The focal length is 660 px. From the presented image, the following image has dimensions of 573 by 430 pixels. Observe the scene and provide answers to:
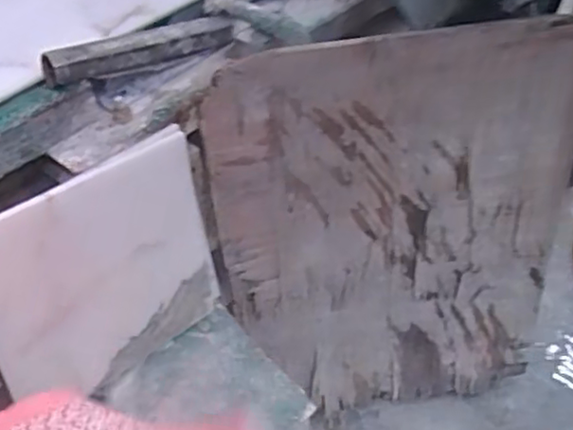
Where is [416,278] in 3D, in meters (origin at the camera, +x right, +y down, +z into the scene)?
(0.218, 0.107, 1.110)

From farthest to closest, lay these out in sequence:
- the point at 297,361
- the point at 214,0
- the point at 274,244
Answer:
the point at 297,361, the point at 274,244, the point at 214,0

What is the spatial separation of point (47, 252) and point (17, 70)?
232 millimetres

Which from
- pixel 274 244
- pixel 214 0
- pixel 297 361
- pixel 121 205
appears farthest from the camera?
pixel 297 361

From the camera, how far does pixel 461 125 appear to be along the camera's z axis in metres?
0.93

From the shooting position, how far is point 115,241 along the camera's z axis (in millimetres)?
827

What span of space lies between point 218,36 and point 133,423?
0.53 metres

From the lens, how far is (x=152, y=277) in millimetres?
894

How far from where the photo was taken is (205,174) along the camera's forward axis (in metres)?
0.94

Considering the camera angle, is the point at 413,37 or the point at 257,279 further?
the point at 257,279

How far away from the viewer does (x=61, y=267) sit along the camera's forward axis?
792mm

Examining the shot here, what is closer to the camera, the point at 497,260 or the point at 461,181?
the point at 461,181

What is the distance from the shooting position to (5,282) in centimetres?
74.4

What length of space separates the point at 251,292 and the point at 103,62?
45.2 centimetres

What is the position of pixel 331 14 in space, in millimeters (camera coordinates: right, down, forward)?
(70, -315, 1026)

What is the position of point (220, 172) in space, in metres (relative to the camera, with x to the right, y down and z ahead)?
(-0.095, -0.060, 0.939)

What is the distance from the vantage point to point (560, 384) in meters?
1.32

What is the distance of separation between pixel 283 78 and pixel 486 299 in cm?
58.0

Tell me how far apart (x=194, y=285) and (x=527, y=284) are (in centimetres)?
58.7

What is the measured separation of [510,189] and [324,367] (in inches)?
18.40

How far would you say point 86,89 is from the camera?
80.0 cm

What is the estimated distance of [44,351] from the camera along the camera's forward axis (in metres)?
0.81

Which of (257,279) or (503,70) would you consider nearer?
(503,70)
